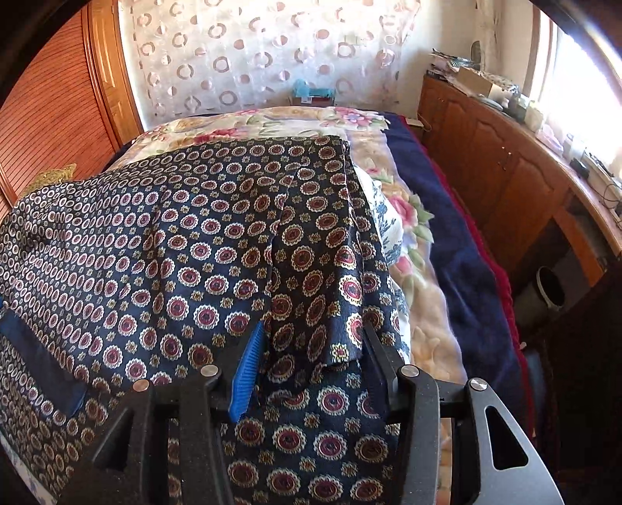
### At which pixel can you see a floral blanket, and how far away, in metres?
(412, 218), 0.544 metres

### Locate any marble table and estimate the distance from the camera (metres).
marble table not visible

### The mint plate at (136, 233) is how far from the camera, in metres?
no mint plate visible

